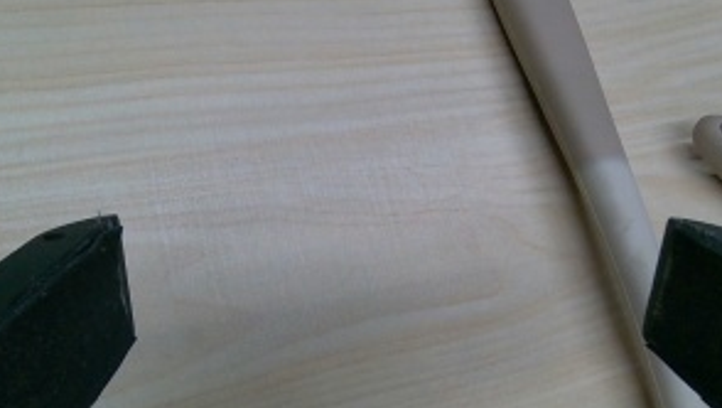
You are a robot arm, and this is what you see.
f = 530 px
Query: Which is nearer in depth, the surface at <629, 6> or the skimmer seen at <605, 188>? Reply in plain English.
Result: Between the surface at <629, 6> and the skimmer seen at <605, 188>, the one more in the foreground is the skimmer seen at <605, 188>.
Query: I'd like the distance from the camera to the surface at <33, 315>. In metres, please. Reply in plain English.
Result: The distance from the camera to the surface at <33, 315> is 0.064m.
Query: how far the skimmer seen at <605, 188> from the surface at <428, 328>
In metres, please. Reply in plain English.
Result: The real-world distance between the skimmer seen at <605, 188> and the surface at <428, 328> is approximately 0.067m.
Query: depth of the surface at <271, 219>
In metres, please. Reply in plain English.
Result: The camera sees the surface at <271, 219> at a depth of 0.156m.
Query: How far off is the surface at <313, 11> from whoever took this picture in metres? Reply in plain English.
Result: The camera is separated from the surface at <313, 11> by 0.185m.
